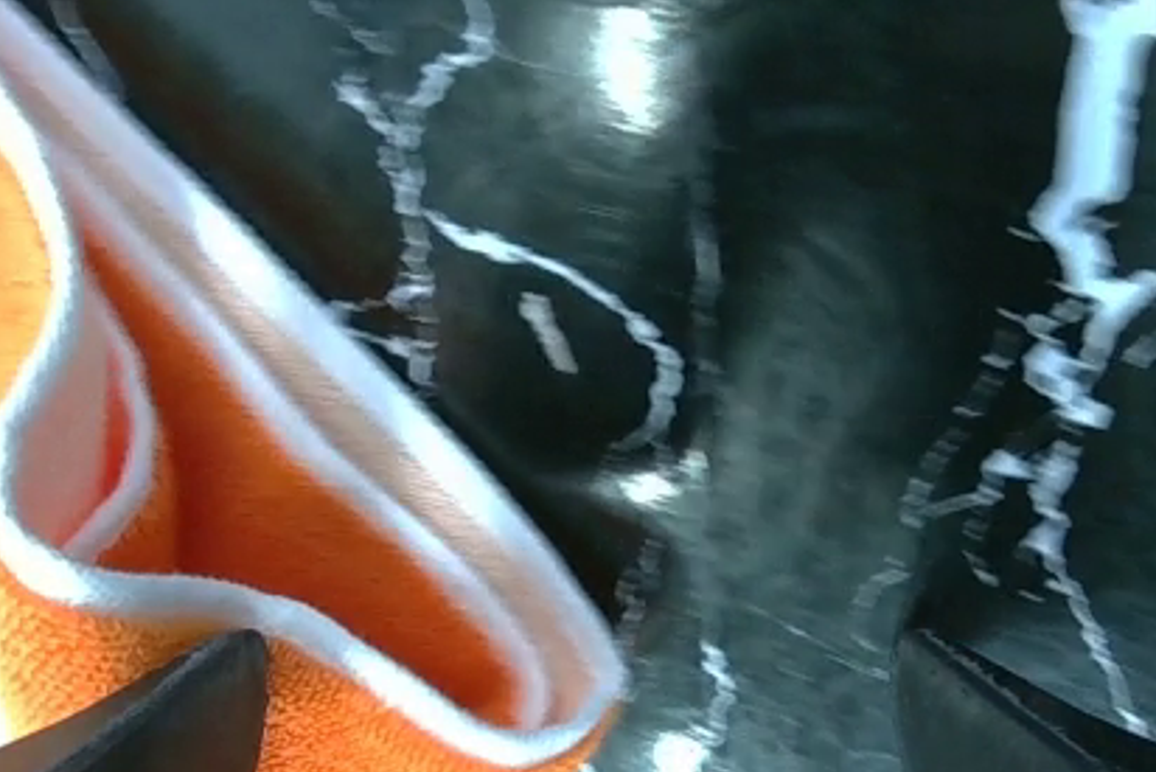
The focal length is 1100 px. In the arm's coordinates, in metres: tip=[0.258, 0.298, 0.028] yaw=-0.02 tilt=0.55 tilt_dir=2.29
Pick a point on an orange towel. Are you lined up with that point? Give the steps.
Orange towel: at (26, 433)
Spot straight below the gripper: (608, 617)
Offset right in the image ≈ -0.062 m
Offset up in the image ≈ 0.034 m
Image right, in the arm's axes = (cos(yaw), sin(yaw)) = (cos(-0.02), sin(-0.02)) = (1.000, -0.020)
Image up, in the arm's axes = (-sin(yaw), cos(yaw)) = (0.020, 1.000)
Move = offset right × image right + offset up × image up = -0.062 × (1.000, -0.020) + 0.034 × (0.020, 1.000) = (-0.061, 0.035) m
New position = tip + move = (0.258, 0.298) + (-0.061, 0.035) = (0.197, 0.333) m
Distance to move = √((-0.061)² + 0.035²) = 0.070 m
Lined up (within 0.02 m)? 0.070 ≥ 0.02, so no
